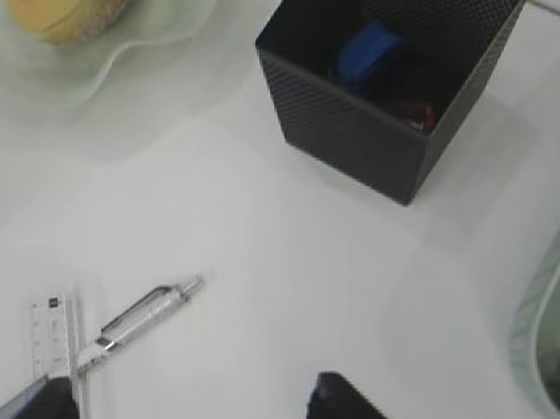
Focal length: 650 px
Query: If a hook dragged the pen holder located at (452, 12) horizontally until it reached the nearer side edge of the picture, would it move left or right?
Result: Right.
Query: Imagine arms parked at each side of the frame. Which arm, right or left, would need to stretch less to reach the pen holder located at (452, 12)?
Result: Right.
